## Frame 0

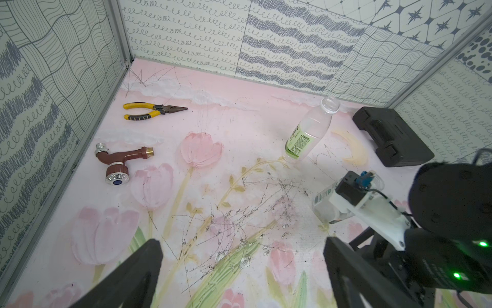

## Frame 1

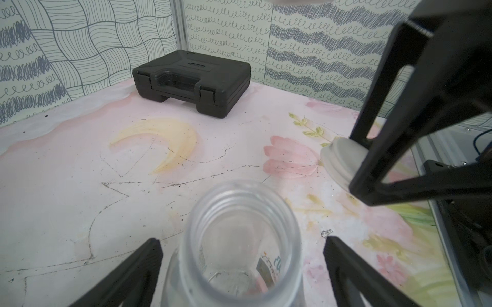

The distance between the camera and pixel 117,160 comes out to 28.4cm.
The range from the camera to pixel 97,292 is 6.0cm.
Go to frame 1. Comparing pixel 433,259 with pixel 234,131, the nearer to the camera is pixel 433,259.
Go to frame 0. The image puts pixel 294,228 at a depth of 40.5cm.
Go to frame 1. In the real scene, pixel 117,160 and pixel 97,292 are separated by 27.5cm, point to point.
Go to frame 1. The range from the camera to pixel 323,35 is 46.2cm.
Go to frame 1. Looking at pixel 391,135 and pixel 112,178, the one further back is pixel 112,178.
